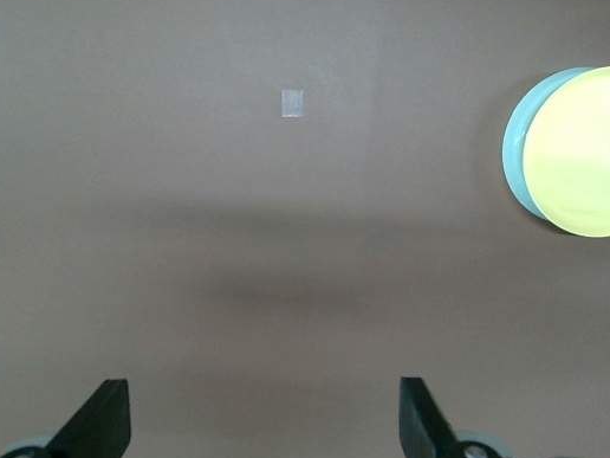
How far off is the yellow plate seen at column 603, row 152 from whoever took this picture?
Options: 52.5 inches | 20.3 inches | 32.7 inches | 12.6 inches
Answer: 20.3 inches
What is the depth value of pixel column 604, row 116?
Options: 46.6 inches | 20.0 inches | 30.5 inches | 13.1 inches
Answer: 20.0 inches
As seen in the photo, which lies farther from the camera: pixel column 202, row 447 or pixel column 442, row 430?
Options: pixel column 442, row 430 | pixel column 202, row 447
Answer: pixel column 202, row 447
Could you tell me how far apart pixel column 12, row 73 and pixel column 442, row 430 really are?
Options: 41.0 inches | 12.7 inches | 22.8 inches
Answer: 22.8 inches
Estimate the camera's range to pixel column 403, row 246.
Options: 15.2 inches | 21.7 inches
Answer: 21.7 inches
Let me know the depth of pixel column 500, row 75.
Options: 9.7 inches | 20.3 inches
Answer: 20.3 inches
